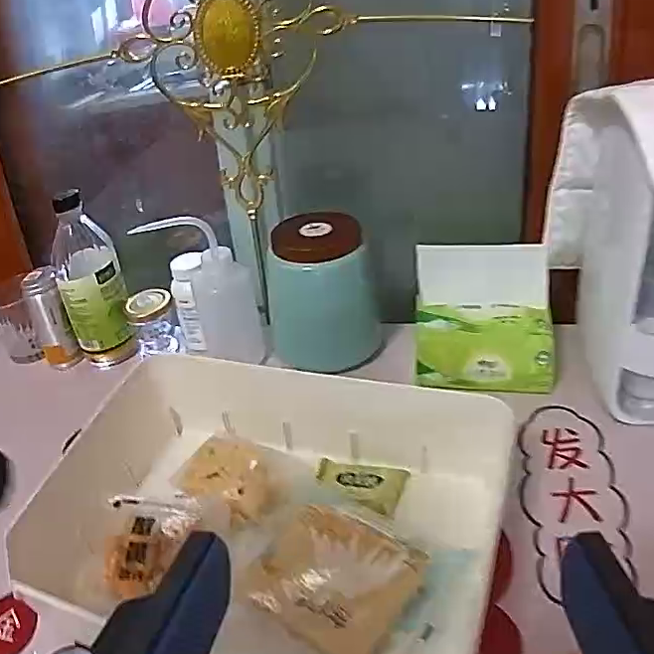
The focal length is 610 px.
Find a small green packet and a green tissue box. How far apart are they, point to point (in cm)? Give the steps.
Small green packet: at (361, 483), depth ≈ 46.6 cm
Green tissue box: at (483, 344), depth ≈ 54.1 cm
Gap across the image ≈ 15.4 cm
Depth gap = 54.1 - 46.6 = 7.5 cm
Distance = sqrt(gap across the image^2 + depth gap^2) = sqrt(15.4^2 + 7.5^2) = 17.1 cm
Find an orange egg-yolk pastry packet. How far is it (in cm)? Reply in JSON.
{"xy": [135, 558], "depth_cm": 38.3}
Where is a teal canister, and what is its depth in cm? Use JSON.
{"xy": [324, 294], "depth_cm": 54.7}
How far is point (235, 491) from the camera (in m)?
0.448
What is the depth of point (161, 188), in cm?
60.5
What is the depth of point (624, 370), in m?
0.477
